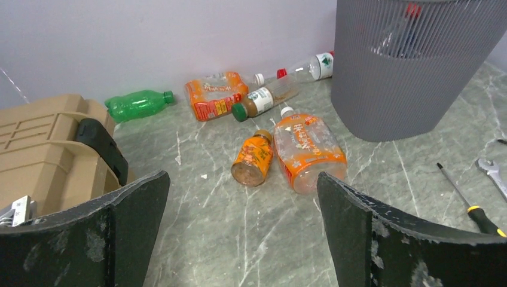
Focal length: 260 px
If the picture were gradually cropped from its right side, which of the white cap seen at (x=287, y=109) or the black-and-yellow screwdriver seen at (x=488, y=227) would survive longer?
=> the white cap
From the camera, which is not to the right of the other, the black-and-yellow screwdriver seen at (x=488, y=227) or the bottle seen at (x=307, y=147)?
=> the bottle
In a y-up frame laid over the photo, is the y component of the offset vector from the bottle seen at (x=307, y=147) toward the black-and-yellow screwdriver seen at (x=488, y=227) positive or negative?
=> negative
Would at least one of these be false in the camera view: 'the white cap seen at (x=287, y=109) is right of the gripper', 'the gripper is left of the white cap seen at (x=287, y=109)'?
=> no
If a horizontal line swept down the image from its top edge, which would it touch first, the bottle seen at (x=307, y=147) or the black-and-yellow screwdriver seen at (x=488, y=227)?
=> the bottle
